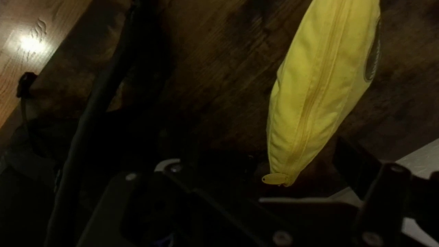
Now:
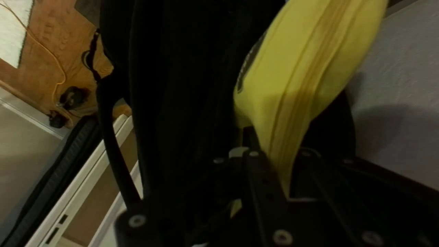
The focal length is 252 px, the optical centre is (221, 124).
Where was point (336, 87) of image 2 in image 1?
moved
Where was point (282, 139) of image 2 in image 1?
moved
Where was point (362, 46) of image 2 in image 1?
moved
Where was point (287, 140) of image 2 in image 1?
moved
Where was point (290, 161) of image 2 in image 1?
moved
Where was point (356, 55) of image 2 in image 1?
moved
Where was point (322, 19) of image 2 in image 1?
moved
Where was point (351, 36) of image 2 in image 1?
moved
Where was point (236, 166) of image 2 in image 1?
moved
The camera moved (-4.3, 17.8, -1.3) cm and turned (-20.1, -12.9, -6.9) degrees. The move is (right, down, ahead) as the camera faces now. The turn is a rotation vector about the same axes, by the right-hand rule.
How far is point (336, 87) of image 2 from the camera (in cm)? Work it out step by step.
In image 1: it moved, so can't triangulate
Estimated depth ≈ 12.2 cm
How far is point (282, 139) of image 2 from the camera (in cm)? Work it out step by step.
In image 1: it moved, so can't triangulate
Estimated depth ≈ 12.9 cm
